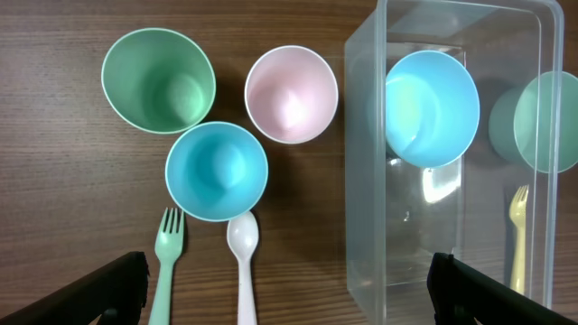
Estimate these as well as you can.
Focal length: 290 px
From the camera's view, does putting your hand on the right side of the green cup at 159,84 and pushing move the green cup at 159,84 toward the pink cup at 292,93?
Answer:
no
If the gripper slid straight sideways into the blue cup at 218,167, which side of the blue cup at 218,167, as the camera sees it, would not take the hit, left or right?
Answer:
left
If this shot were printed on clear film and looked at from the back, would the green cup at 159,84 appear on the right or left of the pink cup at 292,93?
Answer:
right
